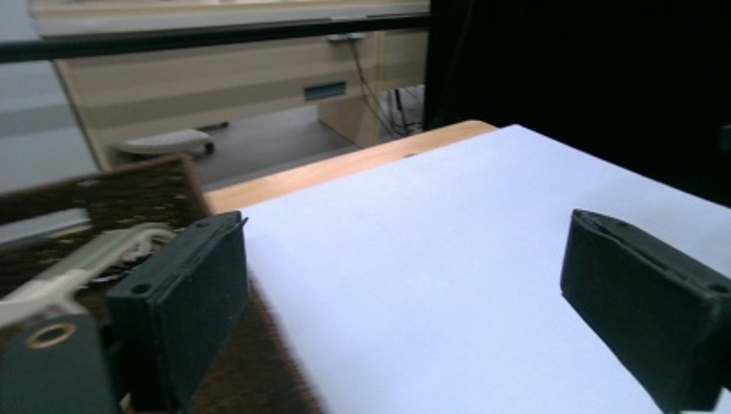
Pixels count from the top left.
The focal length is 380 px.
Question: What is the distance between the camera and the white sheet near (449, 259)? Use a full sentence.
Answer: Judging by eye, the white sheet near (449, 259) is 420 mm from the camera.

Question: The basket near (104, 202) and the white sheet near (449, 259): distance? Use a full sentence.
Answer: Taking depth into account, the basket near (104, 202) and the white sheet near (449, 259) are 345 mm apart.

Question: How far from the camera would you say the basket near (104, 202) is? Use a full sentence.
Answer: Seen from the camera, the basket near (104, 202) lies at a depth of 333 mm.

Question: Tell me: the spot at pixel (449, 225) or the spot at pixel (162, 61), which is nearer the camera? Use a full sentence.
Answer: Comparing how far the spot at pixel (449, 225) and the spot at pixel (162, 61) are from the camera, the nearer is the spot at pixel (449, 225).

